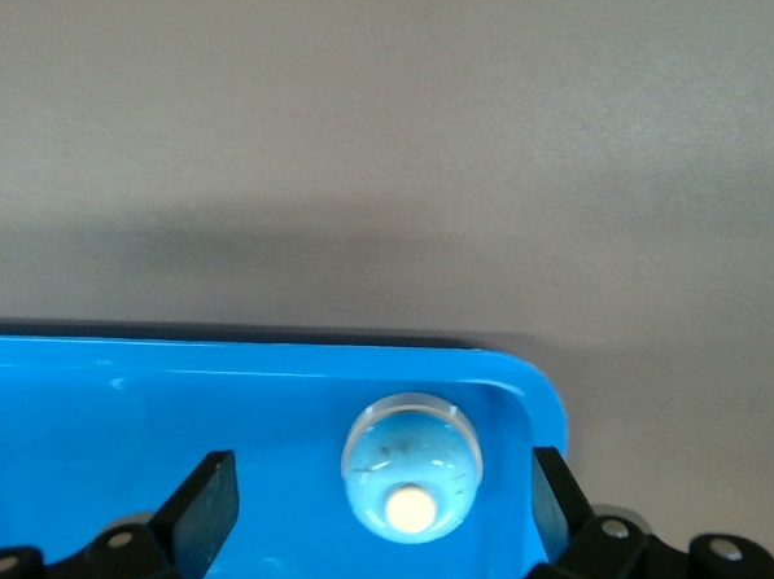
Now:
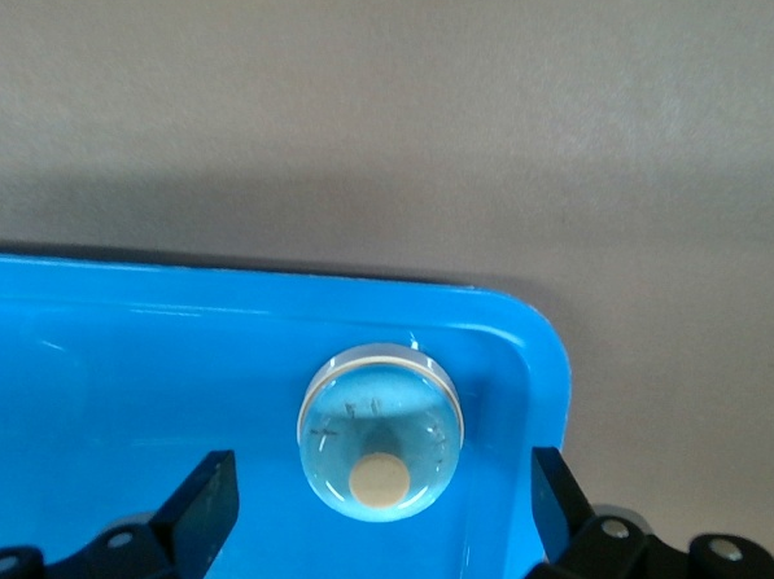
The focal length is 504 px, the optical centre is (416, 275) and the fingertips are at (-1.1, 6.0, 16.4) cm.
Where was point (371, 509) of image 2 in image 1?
[405, 532]
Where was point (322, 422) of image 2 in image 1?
[361, 462]
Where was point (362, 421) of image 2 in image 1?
[394, 460]
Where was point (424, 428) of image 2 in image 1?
[446, 464]
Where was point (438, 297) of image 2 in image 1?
[451, 358]
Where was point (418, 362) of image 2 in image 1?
[441, 408]
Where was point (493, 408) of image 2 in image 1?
[506, 446]
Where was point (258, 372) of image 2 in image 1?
[307, 419]
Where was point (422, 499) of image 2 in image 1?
[448, 523]
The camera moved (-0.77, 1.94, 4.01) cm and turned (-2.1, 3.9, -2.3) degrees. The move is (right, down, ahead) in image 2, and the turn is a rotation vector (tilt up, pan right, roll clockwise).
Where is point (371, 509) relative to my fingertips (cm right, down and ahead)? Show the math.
In image 1: (405, 532)
Lens distortion: small
Without the rotation = (405, 532) rotated by (2.1, -3.9, 2.3) degrees = (361, 509)
Parallax in x = 361 - 371 = -10 px
Pixels from centre = 361 - 416 = -55 px
Depth = (focal length × move right - pixels from centre × move ahead) / parallax = (504 × (-0.77) - (-55) × 4.01) / (-10) = (-388.08 - (-220.55)) / (-10) = -167.53 / (-10) = 16.8 cm
Right of the camera = (x - centre x) × depth / focal length = (371 - 416) × 16.8 / 504 = -1.5 cm
Down from the camera = (y - centre y) × depth / focal length = (509 - 275) × 16.8 / 504 = 7.8 cm
From the fingertips = (right, down, depth) - fingertips = (-1.5, 7.8, 16.8) - (-1.1, 6.0, 16.4) = (-0.4, 1.8, 0.4) cm
Between the fingers? no
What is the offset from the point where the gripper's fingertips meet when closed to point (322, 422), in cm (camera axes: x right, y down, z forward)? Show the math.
In image 1: (361, 462)
Lens distortion: small
Without the rotation = (361, 462) rotated by (2.1, -3.9, 2.3) degrees = (320, 440)
Parallax in y = 440 - 422 = 18 px
Pixels from centre = 440 - 275 = 165 px
Depth = (focal length × move down - pixels from centre × move ahead) / parallax = (504 × 1.94 - 165 × 4.01) / 18 = (977.76 - 661.65) / 18 = 316.11 / 18 = 17.6 cm
Right of the camera = (x - centre x) × depth / focal length = (322 - 416) × 17.6 / 504 = -3.3 cm
Down from the camera = (y - centre y) × depth / focal length = (422 - 275) × 17.6 / 504 = 5.1 cm
From the fingertips = (right, down, depth) - fingertips = (-3.3, 5.1, 17.6) - (-1.1, 6.0, 16.4) = (-2.2, -0.9, 1.2) cm
Between the fingers? maybe
